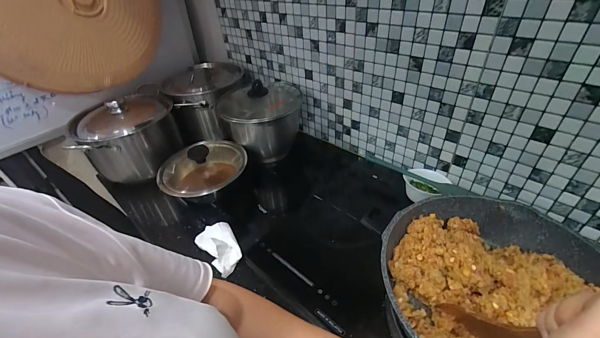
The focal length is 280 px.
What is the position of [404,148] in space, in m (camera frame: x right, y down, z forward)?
(0.289, -0.057, 0.771)

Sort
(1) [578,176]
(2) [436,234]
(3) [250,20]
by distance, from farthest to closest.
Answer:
1. (3) [250,20]
2. (1) [578,176]
3. (2) [436,234]

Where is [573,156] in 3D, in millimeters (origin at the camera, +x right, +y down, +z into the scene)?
(512, -24, 520)

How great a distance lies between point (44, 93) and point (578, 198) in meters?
1.350

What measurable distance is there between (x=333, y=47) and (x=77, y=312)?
76.5 centimetres

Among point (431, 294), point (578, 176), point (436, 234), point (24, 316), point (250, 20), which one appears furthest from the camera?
point (250, 20)

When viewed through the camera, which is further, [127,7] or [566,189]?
[127,7]

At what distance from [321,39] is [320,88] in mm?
145

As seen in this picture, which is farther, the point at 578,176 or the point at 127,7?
the point at 127,7

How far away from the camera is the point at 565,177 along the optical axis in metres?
0.545

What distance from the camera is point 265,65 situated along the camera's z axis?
0.994 meters

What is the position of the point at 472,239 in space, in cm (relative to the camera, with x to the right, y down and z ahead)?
(30.1, 12.3, 48.4)

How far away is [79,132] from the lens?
82.3cm

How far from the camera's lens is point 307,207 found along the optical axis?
0.934m

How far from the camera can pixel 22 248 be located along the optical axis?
167mm

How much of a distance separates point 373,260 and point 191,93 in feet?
2.401

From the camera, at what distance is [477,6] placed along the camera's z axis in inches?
19.72

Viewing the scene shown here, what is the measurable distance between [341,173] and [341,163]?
0.036m

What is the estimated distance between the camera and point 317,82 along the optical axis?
863 mm

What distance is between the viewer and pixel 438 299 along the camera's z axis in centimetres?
42.4

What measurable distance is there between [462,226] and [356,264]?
0.238 m

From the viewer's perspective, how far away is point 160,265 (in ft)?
0.849

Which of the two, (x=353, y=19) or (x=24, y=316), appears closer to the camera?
(x=24, y=316)
